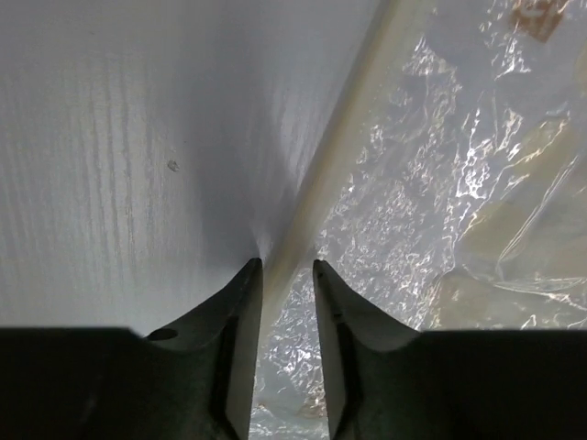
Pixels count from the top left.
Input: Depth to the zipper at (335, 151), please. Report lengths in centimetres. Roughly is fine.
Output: Maybe 13 centimeters.
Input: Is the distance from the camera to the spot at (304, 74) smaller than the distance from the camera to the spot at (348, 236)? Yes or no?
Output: Yes
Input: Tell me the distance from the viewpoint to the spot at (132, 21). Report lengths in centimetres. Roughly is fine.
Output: About 10 centimeters from the camera.
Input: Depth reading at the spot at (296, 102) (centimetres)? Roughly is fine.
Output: It's roughly 12 centimeters from the lens.
